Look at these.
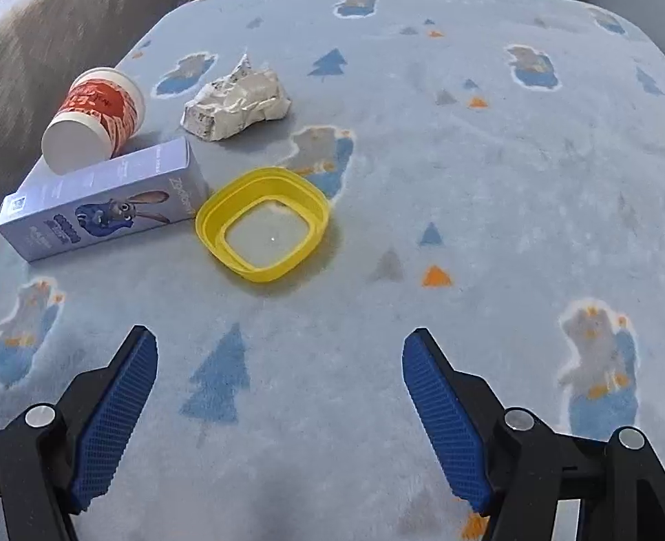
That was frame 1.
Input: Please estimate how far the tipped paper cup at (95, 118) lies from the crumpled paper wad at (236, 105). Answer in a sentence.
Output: It's about 0.102 m.
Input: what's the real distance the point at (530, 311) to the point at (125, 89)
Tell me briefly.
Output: Around 0.322 m.
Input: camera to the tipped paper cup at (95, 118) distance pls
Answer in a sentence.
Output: That's 0.243 m.
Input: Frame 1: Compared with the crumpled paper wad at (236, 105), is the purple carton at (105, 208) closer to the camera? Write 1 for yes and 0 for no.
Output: 1
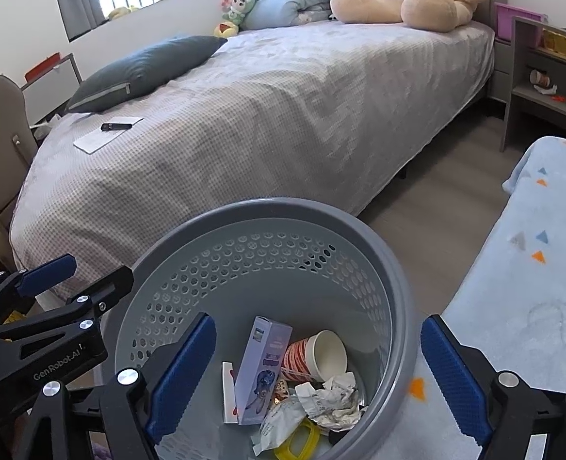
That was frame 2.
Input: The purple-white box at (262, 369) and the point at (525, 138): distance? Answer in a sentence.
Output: I'd say 1.467 m.
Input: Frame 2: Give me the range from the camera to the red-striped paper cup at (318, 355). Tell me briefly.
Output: 0.342 m from the camera.
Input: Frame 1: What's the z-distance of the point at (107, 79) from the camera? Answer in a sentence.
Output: I'd say 0.270 m.
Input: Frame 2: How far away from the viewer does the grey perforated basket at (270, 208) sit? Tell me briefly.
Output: 0.289 m, roughly.
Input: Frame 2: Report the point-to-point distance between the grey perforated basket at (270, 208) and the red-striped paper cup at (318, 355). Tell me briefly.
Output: Looks like 0.191 m.
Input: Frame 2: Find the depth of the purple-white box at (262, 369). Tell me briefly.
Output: 0.348 m.
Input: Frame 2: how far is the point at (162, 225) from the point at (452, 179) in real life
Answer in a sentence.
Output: That's roughly 0.942 m.
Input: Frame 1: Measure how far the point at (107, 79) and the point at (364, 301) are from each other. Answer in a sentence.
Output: They're about 0.254 m apart.
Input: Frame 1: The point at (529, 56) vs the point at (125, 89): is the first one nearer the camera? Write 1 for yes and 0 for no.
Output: 0
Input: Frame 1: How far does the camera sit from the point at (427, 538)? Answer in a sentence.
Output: It's 0.155 m away.
